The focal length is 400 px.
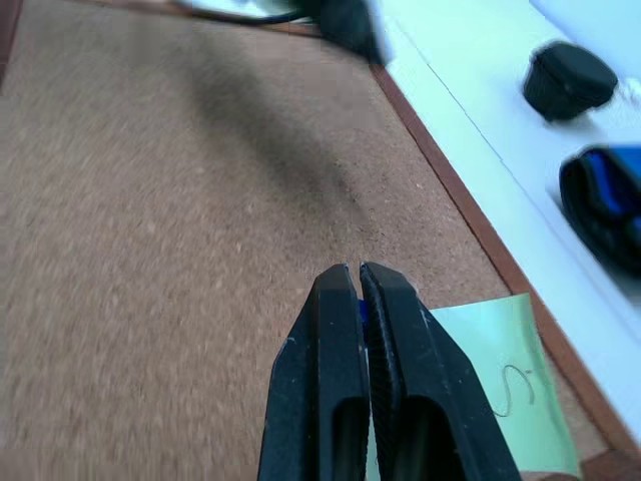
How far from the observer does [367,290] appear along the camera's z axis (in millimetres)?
89

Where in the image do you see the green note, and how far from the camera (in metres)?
(496, 386), 0.183 metres

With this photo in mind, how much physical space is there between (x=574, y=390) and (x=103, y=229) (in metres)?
0.24

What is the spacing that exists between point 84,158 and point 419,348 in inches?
7.51

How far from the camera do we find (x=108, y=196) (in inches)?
7.21

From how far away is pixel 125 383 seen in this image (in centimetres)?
13.8

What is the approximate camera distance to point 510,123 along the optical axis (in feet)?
1.29

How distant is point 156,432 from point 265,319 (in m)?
0.06

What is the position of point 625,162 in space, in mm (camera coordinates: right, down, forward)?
(230, -58, 288)

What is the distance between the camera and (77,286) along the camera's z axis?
153mm

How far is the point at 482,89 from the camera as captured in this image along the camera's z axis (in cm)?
42.2

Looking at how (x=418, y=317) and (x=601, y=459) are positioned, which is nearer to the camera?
(x=418, y=317)

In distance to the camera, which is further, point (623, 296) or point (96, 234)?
point (623, 296)

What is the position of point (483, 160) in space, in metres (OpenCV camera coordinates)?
(0.143, -0.068, 0.333)

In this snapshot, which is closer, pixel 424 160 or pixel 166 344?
pixel 166 344

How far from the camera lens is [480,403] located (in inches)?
2.39

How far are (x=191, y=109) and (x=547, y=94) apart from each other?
396mm

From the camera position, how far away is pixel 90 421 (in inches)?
5.03
